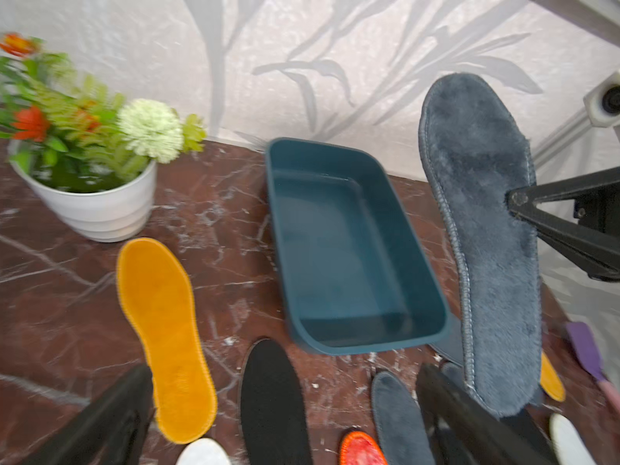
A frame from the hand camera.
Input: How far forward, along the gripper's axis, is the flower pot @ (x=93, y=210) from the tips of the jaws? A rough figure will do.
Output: 19 cm more.
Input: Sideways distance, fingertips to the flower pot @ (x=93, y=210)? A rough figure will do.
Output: About 20 cm left.
